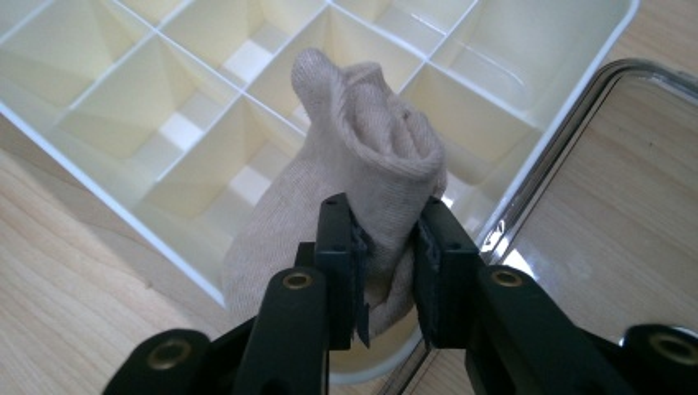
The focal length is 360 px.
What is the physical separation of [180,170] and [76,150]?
0.134 ft

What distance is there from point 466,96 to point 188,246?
13.9 cm

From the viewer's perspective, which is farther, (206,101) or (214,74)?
(206,101)

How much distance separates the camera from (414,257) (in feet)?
0.30

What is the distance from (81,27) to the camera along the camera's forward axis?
195 mm

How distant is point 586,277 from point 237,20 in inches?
9.41

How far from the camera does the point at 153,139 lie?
0.21 metres

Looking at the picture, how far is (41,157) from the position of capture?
8.28 inches

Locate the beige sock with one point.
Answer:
(362, 190)

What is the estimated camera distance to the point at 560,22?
0.18 meters

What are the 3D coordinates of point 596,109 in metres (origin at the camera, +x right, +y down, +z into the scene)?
(0.145, -0.051, 0.208)

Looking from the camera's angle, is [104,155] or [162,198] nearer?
[162,198]

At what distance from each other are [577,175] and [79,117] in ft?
0.84

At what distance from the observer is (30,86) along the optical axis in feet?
0.63

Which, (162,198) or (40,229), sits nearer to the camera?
(162,198)

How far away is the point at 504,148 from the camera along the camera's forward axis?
17.9 centimetres

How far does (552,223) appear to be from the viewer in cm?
18.9

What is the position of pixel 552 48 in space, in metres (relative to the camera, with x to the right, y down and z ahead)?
(0.109, -0.080, 0.190)
